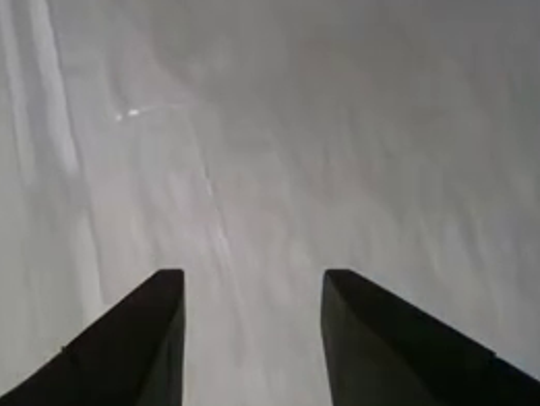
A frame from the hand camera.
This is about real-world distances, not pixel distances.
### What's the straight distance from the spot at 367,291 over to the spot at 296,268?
Approximately 23.7 centimetres.

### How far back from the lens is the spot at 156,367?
Maybe 7.3 centimetres.

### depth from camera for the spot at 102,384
Close to 6.5 centimetres.

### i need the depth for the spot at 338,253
Depth: 33.5 centimetres.

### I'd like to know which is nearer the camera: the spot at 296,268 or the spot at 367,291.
The spot at 367,291 sits closer.

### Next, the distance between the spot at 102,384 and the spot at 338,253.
Roughly 27.4 centimetres.

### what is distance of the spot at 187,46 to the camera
Approximately 39.1 centimetres.

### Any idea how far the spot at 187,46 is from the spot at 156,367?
Just about 33.9 centimetres.

